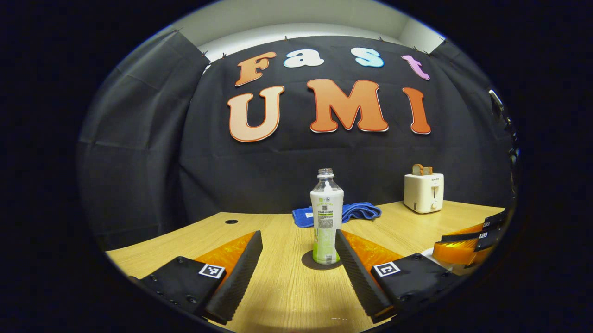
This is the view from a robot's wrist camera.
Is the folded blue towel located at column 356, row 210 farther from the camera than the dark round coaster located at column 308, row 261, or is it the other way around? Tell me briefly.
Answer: the folded blue towel
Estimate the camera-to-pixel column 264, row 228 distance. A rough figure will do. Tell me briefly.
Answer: Close to 48 cm.
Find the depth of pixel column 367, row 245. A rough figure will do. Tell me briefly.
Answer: Its depth is about 10 cm.
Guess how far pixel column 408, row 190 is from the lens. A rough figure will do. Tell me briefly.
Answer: Somewhere near 52 cm.
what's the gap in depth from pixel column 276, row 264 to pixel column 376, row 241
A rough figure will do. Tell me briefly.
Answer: 4 cm behind.
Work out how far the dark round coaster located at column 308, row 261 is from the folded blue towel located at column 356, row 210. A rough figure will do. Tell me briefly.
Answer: Best guess: 32 cm.
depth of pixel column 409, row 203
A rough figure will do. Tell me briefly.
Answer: Looks like 50 cm.
